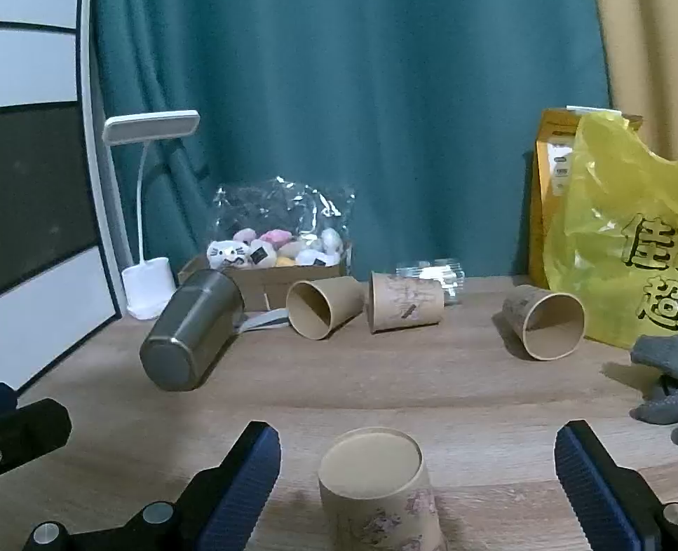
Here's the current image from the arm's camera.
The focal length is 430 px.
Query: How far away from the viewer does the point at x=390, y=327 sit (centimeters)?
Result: About 50.1 cm.
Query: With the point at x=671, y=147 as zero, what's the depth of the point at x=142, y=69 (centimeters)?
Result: By about 9.3 cm.
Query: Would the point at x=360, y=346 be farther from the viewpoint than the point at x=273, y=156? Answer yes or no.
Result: No
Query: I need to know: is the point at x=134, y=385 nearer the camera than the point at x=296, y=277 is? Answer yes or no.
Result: Yes
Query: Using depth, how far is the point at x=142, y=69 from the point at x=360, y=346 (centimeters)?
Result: That's roughly 55.6 cm.
